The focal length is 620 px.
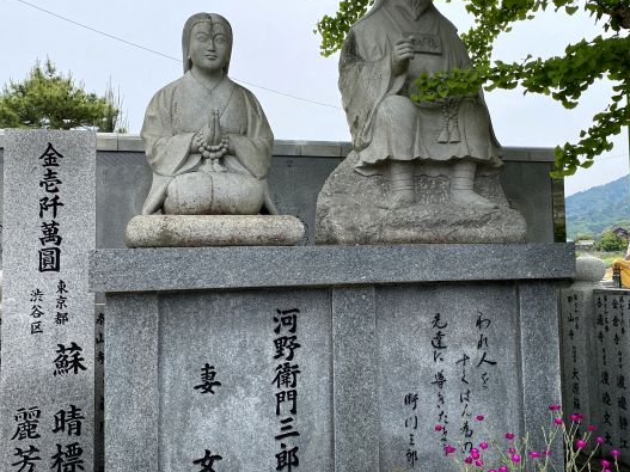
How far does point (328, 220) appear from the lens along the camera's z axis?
4.35m

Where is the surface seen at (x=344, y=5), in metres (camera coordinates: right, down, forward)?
(0.33, -2.53, 6.80)

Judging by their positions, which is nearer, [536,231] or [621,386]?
[621,386]

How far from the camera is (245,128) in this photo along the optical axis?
175 inches

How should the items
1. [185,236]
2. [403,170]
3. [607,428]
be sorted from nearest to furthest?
[185,236] < [403,170] < [607,428]

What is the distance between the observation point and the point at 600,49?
3496mm

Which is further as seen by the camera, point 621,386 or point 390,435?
point 621,386

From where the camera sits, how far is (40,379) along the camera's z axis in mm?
4484

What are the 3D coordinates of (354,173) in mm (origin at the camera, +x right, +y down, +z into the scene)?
(289, -454, 4540)

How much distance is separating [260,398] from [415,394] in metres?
1.01

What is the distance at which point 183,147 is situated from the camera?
13.6ft

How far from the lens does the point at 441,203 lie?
14.8 ft

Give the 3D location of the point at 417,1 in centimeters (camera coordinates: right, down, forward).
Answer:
(79, -181, 477)

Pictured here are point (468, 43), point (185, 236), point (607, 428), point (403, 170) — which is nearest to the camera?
point (185, 236)

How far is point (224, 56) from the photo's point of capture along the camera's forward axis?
14.2 ft

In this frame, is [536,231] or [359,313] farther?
[536,231]

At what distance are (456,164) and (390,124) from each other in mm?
623

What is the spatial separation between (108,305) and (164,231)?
20.7 inches

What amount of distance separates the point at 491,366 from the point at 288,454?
147cm

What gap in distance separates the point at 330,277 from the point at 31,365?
231cm

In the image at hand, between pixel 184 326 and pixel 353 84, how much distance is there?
89.8 inches

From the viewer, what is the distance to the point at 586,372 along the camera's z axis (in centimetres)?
562

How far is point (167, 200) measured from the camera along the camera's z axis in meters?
3.99
